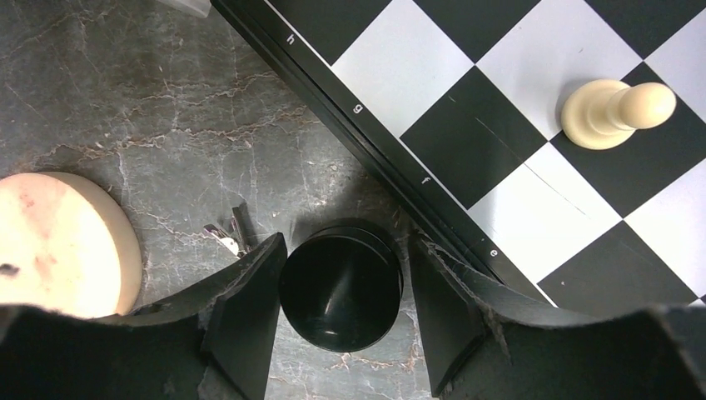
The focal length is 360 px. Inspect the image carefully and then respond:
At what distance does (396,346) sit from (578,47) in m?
0.13

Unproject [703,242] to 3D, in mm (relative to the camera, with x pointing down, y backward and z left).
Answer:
(13, -115, -113)

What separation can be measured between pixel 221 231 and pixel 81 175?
81 mm

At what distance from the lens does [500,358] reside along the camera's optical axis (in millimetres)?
60

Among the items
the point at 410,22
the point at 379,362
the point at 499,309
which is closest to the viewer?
the point at 499,309

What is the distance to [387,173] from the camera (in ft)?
0.43

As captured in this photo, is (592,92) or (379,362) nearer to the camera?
(592,92)

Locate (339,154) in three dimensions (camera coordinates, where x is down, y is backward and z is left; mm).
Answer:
(-20, -154, 5)

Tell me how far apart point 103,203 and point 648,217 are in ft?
0.73

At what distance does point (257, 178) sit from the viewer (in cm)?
16.3

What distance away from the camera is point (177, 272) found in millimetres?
178

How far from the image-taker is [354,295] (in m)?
0.13

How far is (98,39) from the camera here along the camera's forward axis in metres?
0.17

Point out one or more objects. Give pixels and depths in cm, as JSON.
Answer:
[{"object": "round peach compact", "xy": [50, 242], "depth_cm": 17.4}]

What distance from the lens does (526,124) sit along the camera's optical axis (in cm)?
12.0

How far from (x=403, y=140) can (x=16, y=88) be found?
0.20m

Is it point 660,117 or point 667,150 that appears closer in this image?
point 660,117

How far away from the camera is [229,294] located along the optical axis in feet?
0.27
